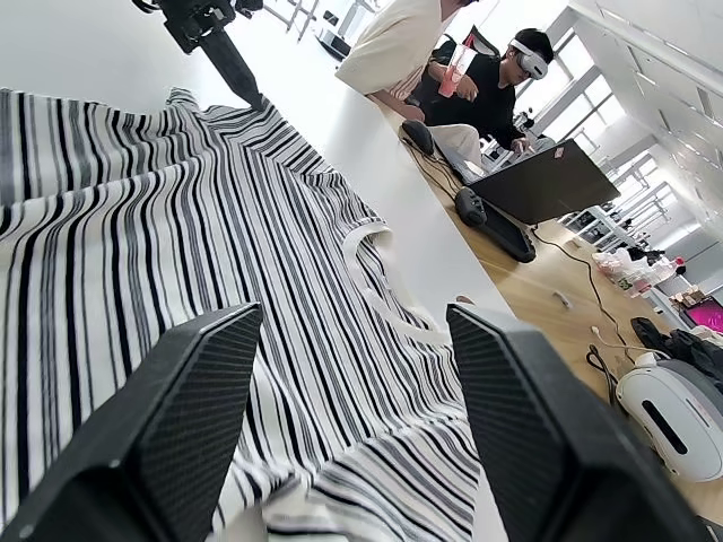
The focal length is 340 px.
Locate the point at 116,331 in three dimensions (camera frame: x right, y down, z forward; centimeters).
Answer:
(-11.8, 2.0, 16.7)

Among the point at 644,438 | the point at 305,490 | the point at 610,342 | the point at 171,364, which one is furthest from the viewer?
the point at 610,342

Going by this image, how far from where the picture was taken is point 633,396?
515 millimetres

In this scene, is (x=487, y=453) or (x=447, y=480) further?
(x=447, y=480)

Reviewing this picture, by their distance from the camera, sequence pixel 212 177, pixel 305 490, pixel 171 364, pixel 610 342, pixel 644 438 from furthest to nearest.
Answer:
pixel 610 342, pixel 644 438, pixel 212 177, pixel 305 490, pixel 171 364

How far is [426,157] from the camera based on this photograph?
2.591 ft

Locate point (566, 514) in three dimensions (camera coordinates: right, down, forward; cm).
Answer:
(3.4, 3.6, 5.5)

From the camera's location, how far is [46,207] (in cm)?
17.9

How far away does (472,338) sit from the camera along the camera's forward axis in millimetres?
83

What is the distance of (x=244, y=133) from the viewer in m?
0.36

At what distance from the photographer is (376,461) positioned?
0.686ft

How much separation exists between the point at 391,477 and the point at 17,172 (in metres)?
0.28

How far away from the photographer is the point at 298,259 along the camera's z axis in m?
0.29

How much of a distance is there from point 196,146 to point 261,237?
0.10 metres

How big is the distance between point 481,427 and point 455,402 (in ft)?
0.77

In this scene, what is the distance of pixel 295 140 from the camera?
0.39 m

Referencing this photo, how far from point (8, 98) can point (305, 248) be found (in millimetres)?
211

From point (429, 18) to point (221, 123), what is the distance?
980 millimetres

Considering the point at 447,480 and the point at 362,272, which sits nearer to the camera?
the point at 447,480

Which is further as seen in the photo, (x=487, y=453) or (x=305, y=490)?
(x=305, y=490)

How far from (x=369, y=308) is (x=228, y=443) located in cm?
23.2

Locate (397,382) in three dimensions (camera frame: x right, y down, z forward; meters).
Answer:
(0.029, 0.072, 0.268)

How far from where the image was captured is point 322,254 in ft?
1.03
